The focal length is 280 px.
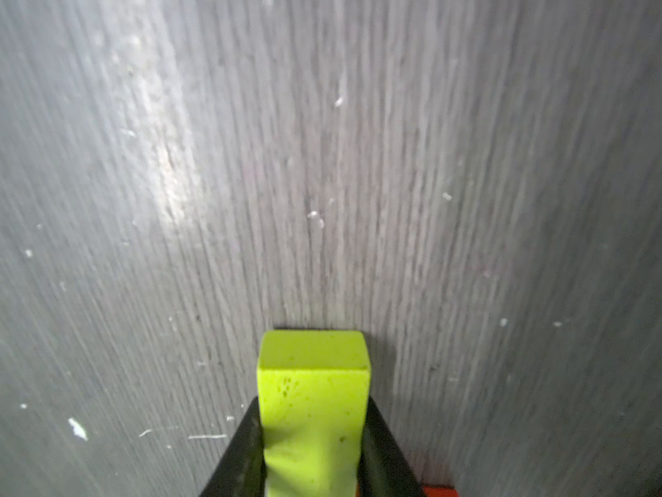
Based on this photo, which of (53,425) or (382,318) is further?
(53,425)

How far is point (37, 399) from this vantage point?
10.4 centimetres

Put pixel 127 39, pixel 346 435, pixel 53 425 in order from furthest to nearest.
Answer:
pixel 53 425, pixel 346 435, pixel 127 39

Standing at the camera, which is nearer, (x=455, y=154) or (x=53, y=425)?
(x=455, y=154)

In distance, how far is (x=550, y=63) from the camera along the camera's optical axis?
5.7 centimetres

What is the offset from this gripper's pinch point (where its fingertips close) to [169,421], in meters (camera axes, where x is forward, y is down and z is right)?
(0.010, 0.012, -0.059)

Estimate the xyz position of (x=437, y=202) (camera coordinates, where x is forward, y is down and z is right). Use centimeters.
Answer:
(6.9, -1.0, 2.6)

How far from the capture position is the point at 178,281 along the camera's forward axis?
80mm

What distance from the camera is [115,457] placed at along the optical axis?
116 millimetres

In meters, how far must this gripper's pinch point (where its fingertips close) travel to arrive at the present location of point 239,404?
0.029

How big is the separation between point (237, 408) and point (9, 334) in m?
0.083

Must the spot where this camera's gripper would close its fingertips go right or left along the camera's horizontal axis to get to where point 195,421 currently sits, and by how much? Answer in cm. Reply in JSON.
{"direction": "left", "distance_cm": 4.8}

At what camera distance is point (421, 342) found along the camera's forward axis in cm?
8.5

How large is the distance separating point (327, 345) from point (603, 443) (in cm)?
10.3

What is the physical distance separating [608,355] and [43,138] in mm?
162

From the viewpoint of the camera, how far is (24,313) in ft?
0.284

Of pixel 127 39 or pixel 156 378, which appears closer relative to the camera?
pixel 127 39

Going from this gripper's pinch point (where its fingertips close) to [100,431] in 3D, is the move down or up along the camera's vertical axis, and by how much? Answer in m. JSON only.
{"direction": "down", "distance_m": 0.020}

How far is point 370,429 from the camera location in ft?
0.249

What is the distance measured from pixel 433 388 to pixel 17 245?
0.134m

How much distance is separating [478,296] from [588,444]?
0.237 ft

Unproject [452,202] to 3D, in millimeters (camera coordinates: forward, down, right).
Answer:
(69, -10, 29)

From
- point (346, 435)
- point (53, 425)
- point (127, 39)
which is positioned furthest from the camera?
point (53, 425)

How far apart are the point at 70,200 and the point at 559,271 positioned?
13.0cm

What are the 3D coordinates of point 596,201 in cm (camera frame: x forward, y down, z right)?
(6.8, -1.0, 6.1)

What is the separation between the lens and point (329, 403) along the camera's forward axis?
0.239 ft

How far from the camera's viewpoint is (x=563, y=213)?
0.069 m
